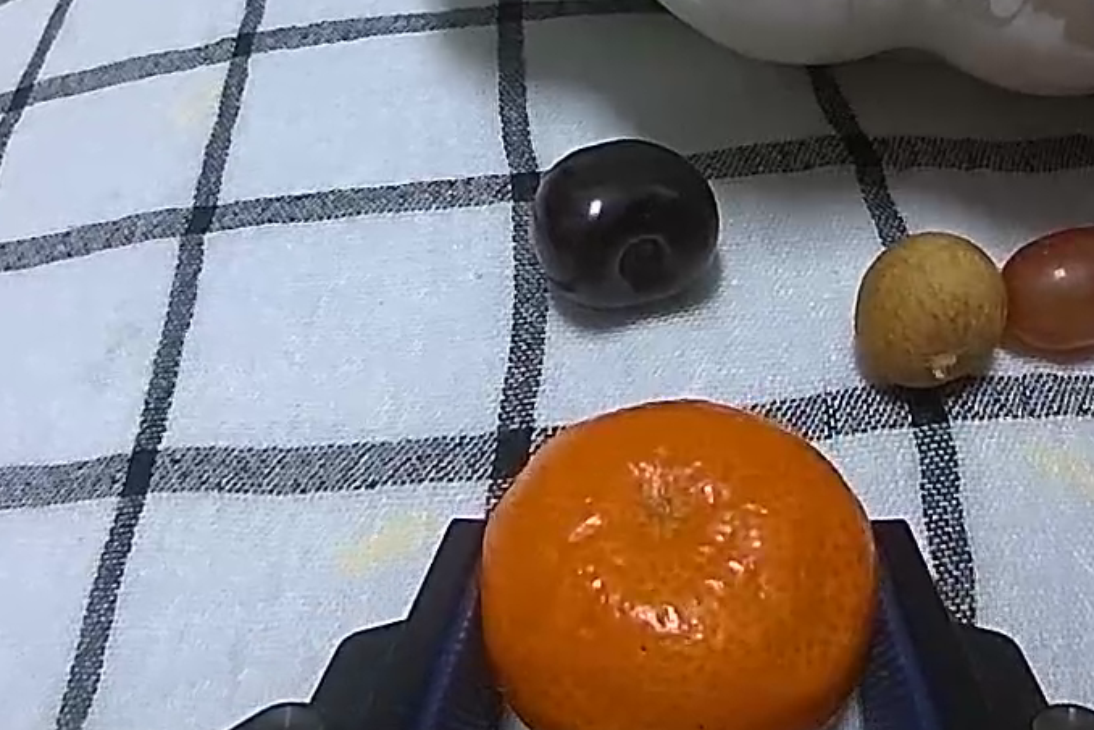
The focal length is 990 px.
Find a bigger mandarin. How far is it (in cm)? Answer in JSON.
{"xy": [673, 561], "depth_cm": 9.5}
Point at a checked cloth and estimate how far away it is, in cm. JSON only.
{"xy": [118, 327], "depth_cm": 15.5}
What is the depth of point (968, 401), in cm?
14.5
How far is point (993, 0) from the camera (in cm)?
13.0
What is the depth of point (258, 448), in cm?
14.1
